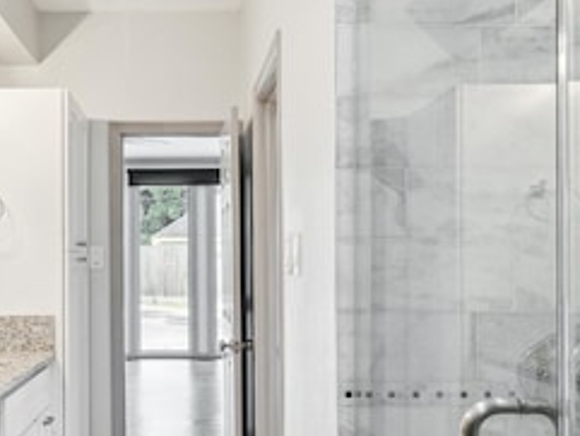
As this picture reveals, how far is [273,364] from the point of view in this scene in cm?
339

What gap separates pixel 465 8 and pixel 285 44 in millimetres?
1385

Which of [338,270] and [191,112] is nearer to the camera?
[338,270]

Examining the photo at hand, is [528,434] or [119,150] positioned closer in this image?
[528,434]

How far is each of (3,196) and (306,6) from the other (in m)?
1.93

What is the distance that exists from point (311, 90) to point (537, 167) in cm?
108

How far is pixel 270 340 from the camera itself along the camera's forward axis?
3421 mm

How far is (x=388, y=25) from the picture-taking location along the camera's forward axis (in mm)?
1588

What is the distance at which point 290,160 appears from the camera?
2528 mm

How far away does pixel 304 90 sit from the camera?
7.32 ft

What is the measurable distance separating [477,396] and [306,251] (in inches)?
40.7

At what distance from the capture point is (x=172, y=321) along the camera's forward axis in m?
10.2

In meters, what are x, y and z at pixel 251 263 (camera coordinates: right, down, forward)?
(-0.18, 0.21, 3.61)

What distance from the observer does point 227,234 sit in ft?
13.2

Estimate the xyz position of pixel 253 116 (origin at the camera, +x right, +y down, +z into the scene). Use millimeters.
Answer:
(-162, -416, 3413)

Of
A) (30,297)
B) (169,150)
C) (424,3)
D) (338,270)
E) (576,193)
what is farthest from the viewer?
(169,150)

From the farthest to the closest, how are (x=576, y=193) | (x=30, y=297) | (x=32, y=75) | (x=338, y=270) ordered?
1. (x=32, y=75)
2. (x=30, y=297)
3. (x=338, y=270)
4. (x=576, y=193)

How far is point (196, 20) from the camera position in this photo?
433 cm

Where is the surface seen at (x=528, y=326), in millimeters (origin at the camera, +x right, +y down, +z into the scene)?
(304, 143, 1092)

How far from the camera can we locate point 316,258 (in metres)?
2.03

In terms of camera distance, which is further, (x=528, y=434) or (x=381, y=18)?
(x=381, y=18)

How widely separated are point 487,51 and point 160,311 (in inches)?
366

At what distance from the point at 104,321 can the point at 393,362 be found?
2910mm
